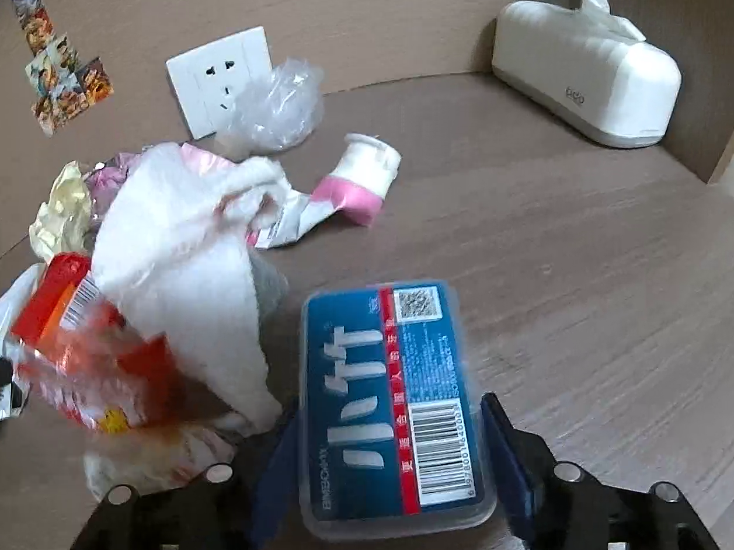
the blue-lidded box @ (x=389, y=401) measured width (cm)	5.4
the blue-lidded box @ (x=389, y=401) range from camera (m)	0.101
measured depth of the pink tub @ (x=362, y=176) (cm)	15.3
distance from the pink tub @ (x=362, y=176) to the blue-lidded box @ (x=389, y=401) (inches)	4.0
